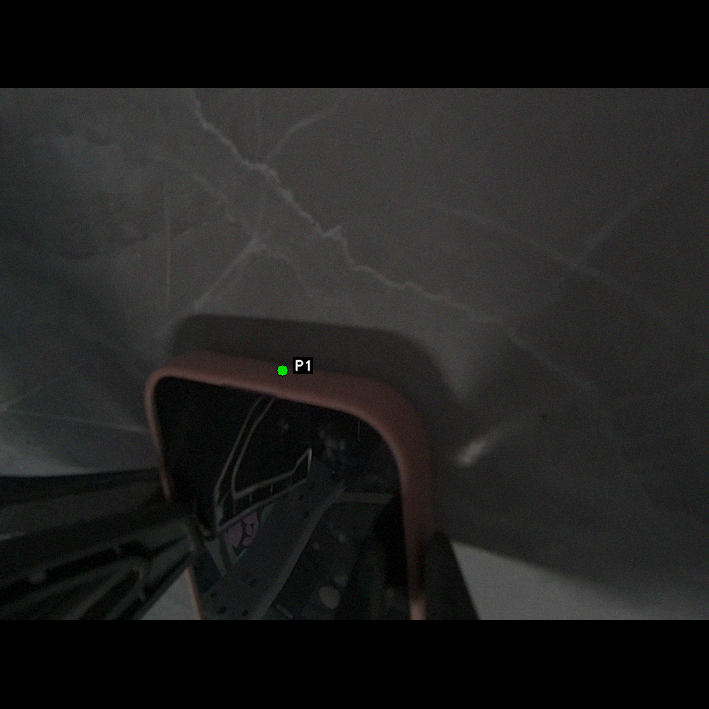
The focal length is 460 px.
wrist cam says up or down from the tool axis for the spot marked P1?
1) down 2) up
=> 2)
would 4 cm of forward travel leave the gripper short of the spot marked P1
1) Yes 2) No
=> 2)
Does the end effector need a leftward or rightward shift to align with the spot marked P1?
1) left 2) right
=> 1)
